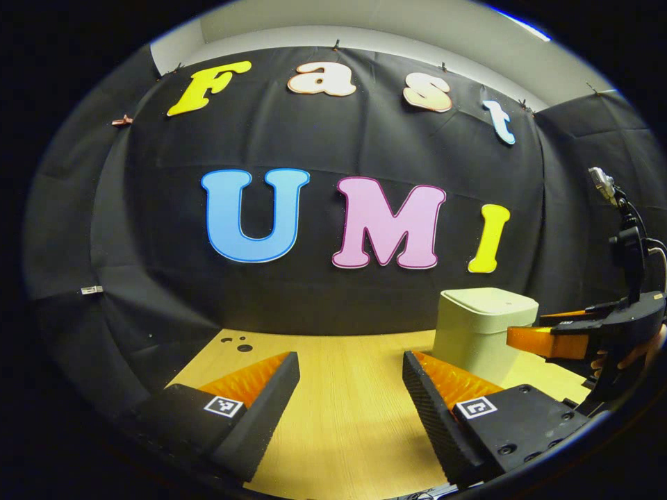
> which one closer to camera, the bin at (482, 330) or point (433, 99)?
the bin at (482, 330)
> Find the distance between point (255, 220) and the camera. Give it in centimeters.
63.2 cm
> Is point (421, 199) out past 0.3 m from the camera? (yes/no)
yes
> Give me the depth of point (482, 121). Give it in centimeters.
61.6 cm
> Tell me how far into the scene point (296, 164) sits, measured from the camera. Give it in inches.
24.5 in
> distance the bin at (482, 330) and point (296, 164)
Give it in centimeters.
67.2 cm
